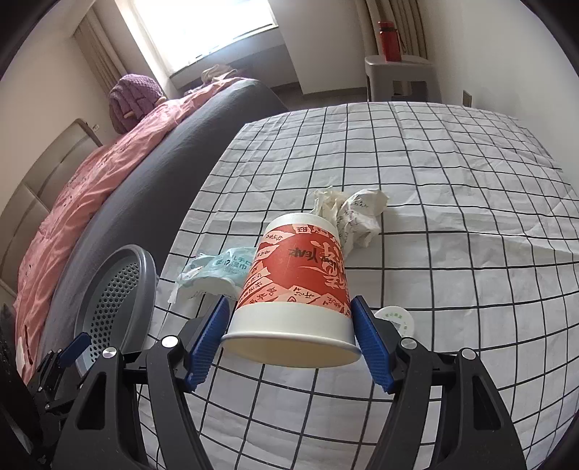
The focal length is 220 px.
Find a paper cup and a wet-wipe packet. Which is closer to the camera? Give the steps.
Paper cup: pixel (292, 315), depth ≈ 8.6 cm
Wet-wipe packet: pixel (220, 274), depth ≈ 19.6 cm
Comparison: 8.6 < 19.6
Closer: paper cup
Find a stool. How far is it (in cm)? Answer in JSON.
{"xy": [383, 74], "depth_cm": 59.1}
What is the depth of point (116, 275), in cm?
35.6
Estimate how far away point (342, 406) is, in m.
0.13
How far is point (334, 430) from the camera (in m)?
0.12
